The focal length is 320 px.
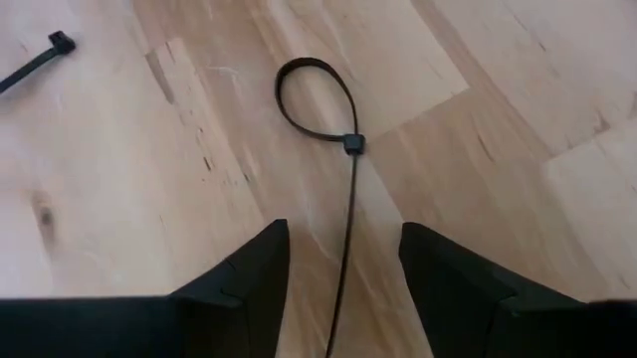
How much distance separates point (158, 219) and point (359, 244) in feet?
0.221

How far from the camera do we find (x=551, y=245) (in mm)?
91

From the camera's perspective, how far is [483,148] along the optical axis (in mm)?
97

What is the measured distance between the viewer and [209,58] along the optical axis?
4.43 inches

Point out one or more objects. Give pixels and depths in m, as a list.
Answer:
- looped ziptie (347,144): 0.100 m

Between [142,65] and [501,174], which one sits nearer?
[501,174]

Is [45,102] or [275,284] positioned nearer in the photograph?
[275,284]

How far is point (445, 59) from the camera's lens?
0.332 ft

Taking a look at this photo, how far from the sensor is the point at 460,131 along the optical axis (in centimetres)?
9.8

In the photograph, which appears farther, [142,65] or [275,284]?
[142,65]

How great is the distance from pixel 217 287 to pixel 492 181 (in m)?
0.081

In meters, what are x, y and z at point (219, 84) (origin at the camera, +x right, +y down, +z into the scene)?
(-0.035, -0.034, 0.111)

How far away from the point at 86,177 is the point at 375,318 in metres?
0.110

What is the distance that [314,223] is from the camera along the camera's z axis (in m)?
0.101

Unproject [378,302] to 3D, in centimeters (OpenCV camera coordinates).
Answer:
(1.7, 3.6, 9.6)

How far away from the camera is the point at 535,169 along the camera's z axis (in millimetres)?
94

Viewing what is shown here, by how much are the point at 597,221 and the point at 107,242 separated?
0.152 m

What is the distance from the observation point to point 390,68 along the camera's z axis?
0.103m
